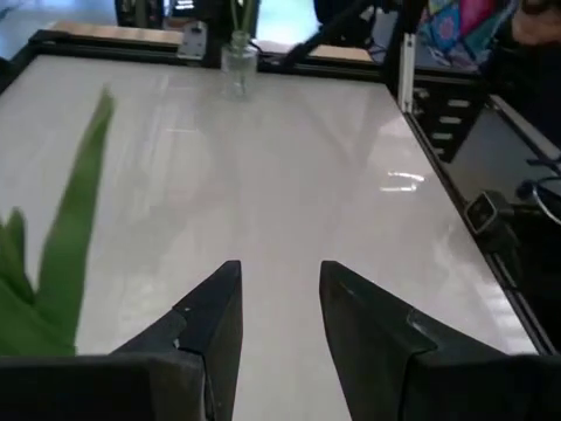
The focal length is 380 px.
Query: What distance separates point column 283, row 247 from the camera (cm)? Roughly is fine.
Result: 46 cm.
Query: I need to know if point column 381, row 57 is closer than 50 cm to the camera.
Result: No.
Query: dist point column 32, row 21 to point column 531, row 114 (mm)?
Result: 3569 mm.
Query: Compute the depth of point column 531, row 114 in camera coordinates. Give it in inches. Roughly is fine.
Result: 101 in.
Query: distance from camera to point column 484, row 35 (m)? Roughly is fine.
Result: 2.80 m.
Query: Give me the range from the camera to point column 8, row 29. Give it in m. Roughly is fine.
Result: 2.54 m.
